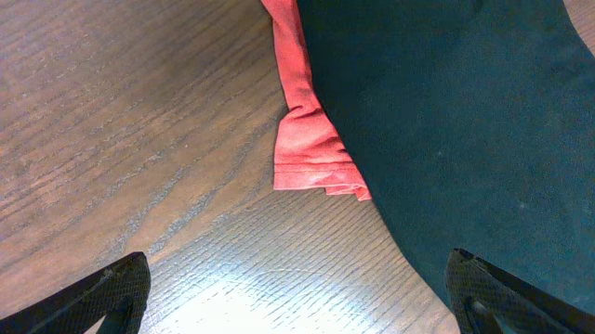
[request] by how far is the black garment located at (x=456, y=79) above or below the gripper axis in the wrist cam image
I need it in inches. Leave out the unit. Use signs: + is up.
[reply] 1.4
[request] How far should I advance the hand so its fingertips are level with the black garment located at (x=456, y=79)? I need it in inches. Leave out the unit.
[reply] 6.9
[request] need to line the fingers up with the black garment located at (x=456, y=79), which way, left or right?
[reply] right
